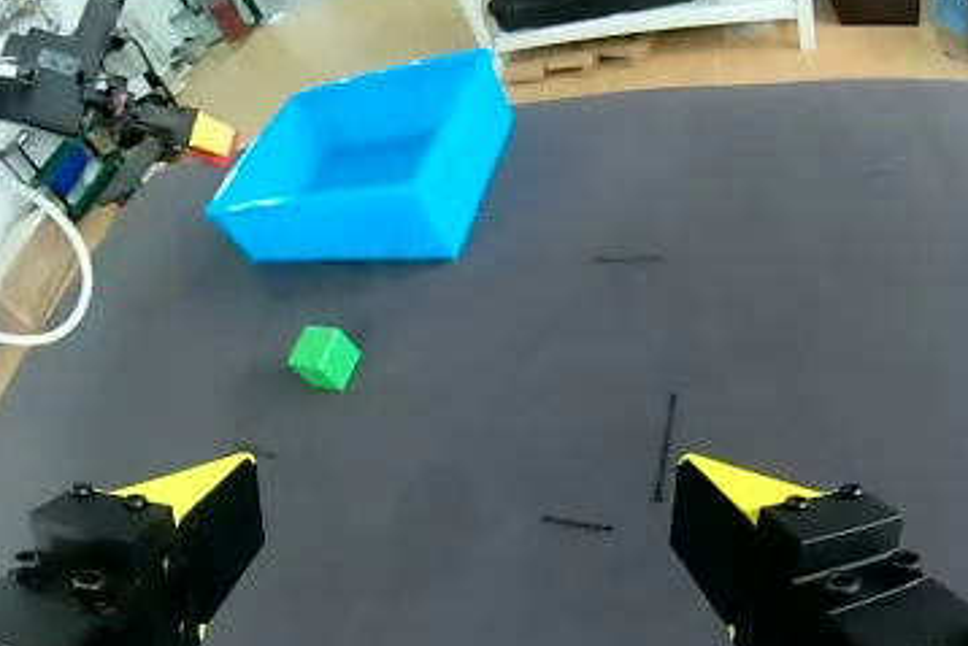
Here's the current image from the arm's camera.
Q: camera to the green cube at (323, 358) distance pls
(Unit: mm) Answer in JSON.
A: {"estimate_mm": 349}
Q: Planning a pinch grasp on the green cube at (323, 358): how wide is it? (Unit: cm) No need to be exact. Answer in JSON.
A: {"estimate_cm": 5}
